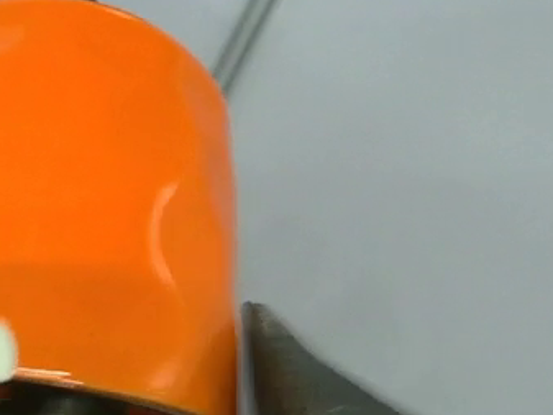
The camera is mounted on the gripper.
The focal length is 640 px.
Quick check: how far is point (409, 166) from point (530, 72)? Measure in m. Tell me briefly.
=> The real-world distance between point (409, 166) and point (530, 72) is approximately 0.132 m.
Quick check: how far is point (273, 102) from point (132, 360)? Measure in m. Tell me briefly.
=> The real-world distance between point (273, 102) and point (132, 360) is approximately 0.721 m.
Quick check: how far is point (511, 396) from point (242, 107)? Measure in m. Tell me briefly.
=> The real-world distance between point (511, 396) and point (242, 107) is approximately 0.474 m.
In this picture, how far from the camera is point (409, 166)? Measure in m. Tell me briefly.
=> Looking through the camera, point (409, 166) is about 0.648 m away.
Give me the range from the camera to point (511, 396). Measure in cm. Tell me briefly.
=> Along the camera's viewing axis, point (511, 396) is 53.9 cm out.
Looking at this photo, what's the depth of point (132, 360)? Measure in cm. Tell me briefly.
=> Relative to the camera, point (132, 360) sits at a depth of 9.5 cm.
